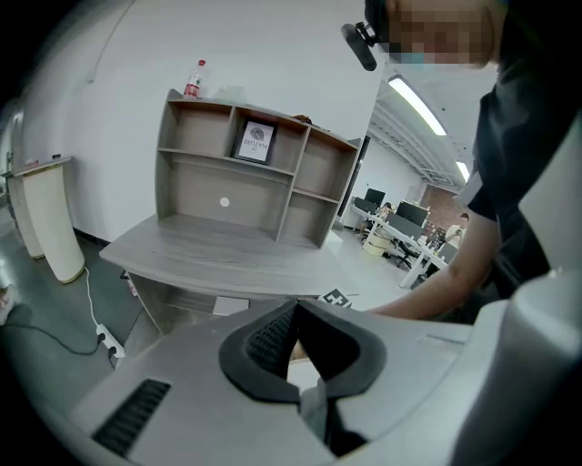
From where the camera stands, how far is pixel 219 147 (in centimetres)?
55.1

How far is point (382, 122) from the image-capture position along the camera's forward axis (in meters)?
2.296

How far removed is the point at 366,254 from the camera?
267.0cm

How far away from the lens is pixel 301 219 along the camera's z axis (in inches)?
31.22

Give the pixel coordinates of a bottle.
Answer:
[193,80]

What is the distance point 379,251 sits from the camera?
273.2cm

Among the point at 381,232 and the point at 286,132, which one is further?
the point at 381,232

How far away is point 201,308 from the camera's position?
2.146ft

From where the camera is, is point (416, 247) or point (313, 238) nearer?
point (313, 238)

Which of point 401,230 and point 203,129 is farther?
point 401,230

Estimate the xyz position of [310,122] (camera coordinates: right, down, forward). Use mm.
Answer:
(74, -462, 483)

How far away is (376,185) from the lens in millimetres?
3526

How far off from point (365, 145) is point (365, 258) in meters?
2.909

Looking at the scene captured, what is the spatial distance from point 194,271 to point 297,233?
58.2 centimetres

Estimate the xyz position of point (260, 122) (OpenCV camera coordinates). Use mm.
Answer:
(-152, -516, 533)

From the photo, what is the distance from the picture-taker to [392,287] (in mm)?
1838

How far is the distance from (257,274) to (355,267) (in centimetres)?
206.1

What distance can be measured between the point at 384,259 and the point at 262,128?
3.198 meters
